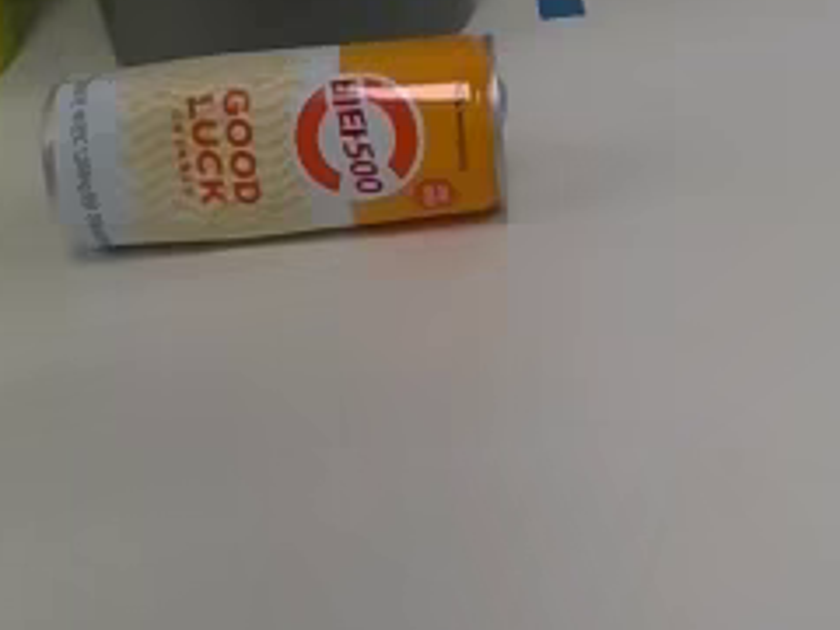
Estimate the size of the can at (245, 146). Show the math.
True size ≈ 13.0 cm
Edge pixels: (45, 165), (498, 123)
Size in pixels = √((498 - 45)² + (165 - 123)²) = 455 px
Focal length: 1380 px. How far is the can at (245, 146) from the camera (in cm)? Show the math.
Distance from the camera = focal length · true size / size in pixels = 1380 · 13.0 / 455 = 39.4 cm
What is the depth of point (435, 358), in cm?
34.8
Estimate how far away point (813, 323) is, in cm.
34.5
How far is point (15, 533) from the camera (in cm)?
30.3
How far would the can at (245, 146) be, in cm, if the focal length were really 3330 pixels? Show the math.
Distance from the camera = focal length · true size / size in pixels = 3330 · 13.0 / 455 = 95.1 cm
